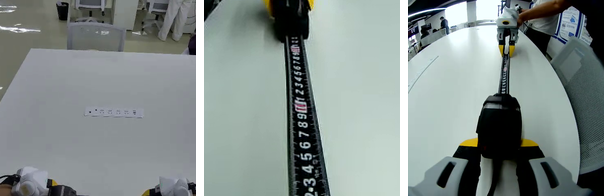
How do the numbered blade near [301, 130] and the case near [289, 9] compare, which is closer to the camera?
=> The numbered blade
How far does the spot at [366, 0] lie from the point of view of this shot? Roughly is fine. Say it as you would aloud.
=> Thirty-nine centimetres
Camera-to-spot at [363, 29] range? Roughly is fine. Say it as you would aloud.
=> Twenty-nine centimetres
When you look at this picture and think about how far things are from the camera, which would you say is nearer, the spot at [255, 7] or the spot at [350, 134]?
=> The spot at [350, 134]
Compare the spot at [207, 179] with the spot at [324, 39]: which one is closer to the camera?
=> The spot at [207, 179]
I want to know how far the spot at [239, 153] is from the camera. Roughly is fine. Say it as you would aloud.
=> Seventeen centimetres
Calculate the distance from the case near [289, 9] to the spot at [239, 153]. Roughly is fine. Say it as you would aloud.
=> Nineteen centimetres
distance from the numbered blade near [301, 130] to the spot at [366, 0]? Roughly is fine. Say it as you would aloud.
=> Thirty-four centimetres
